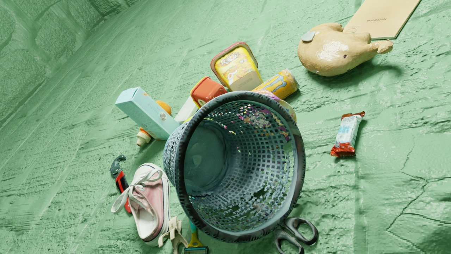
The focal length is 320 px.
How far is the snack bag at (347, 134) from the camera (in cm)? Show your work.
Opposite edges: (351, 113), (341, 157)
Real size across the view: about 8.0 cm
Size in pixels = sqrt((351 - 341)^2 + (157 - 113)^2) = 45 px
Distance from the camera = focal length * real size / size in pixels = 320 * 8.0 / 45 = 56.9 cm
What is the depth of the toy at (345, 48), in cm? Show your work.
Opposite edges: (311, 28), (388, 52)
Real size across the view: about 17.5 cm
Size in pixels = sqrt((388 - 311)^2 + (52 - 28)^2) = 81 px
Distance from the camera = focal length * real size / size in pixels = 320 * 17.5 / 81 = 69.1 cm
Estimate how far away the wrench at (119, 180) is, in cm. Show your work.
Opposite edges: (122, 154), (128, 213)
Real size across the view: about 15.8 cm
Size in pixels = sqrt((128 - 122)^2 + (213 - 154)^2) = 59 px
Distance from the camera = focal length * real size / size in pixels = 320 * 15.8 / 59 = 85.7 cm
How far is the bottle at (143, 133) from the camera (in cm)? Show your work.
Opposite edges: (166, 103), (140, 146)
Real size across the view: about 15.3 cm
Size in pixels = sqrt((166 - 140)^2 + (146 - 103)^2) = 50 px
Distance from the camera = focal length * real size / size in pixels = 320 * 15.3 / 50 = 97.9 cm
